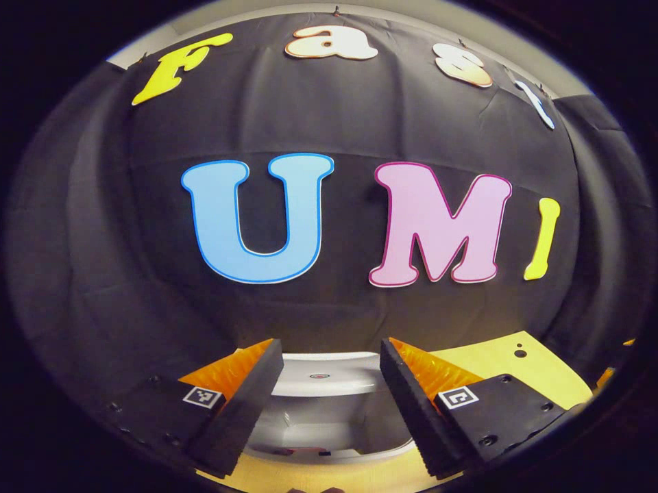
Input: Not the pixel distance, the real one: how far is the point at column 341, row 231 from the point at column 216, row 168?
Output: approx. 312 millimetres
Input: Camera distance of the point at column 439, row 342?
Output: approx. 566 millimetres
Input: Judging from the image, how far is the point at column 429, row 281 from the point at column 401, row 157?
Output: approx. 324 millimetres
